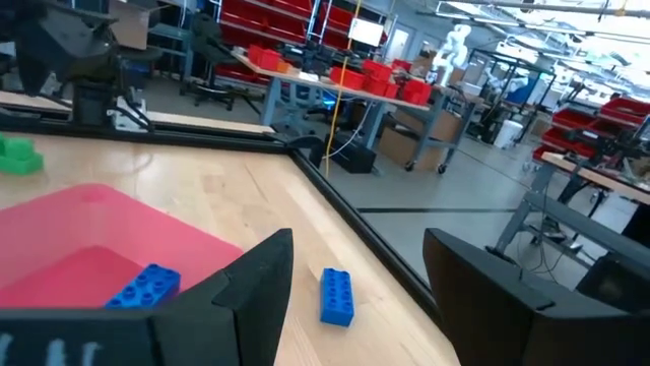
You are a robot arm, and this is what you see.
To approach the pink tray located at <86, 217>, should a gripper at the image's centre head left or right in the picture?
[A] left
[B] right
A

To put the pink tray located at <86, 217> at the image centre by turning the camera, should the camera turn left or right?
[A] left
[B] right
A

